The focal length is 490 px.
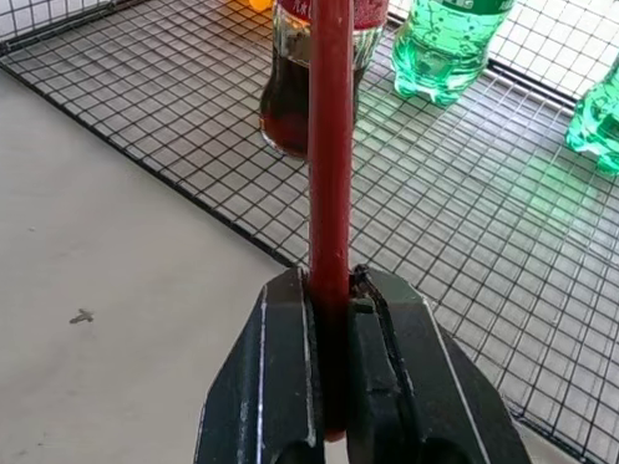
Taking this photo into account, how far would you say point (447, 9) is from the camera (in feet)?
0.93

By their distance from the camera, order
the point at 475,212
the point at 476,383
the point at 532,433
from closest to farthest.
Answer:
the point at 476,383 → the point at 532,433 → the point at 475,212

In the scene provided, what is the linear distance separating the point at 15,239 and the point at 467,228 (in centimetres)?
22.3

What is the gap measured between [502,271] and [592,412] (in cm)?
7.3

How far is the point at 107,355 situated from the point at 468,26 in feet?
0.85

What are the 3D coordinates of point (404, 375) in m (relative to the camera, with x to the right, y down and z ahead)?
(0.012, 0.019, 0.065)

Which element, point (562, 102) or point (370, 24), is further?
point (562, 102)

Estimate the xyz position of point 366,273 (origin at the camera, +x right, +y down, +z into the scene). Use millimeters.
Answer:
(10, 7, 88)

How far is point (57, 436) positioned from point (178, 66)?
0.23 metres

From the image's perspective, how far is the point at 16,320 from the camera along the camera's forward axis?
0.603 ft

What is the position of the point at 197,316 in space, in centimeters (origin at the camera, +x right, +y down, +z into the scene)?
(-4.7, 3.5, 20.2)

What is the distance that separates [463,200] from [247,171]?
12.3 cm

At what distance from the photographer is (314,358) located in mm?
68

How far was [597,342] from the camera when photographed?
0.24 m

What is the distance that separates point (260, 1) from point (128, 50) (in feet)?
0.34

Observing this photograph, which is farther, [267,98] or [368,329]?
[267,98]

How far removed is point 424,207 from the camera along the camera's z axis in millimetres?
273

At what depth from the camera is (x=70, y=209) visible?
22.2 cm

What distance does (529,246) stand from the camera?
0.887 feet

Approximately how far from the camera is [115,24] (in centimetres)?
32.1

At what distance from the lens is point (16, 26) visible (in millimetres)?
295

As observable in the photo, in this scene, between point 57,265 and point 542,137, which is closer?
point 57,265

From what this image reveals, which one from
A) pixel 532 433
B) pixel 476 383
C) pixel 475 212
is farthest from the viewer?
pixel 475 212
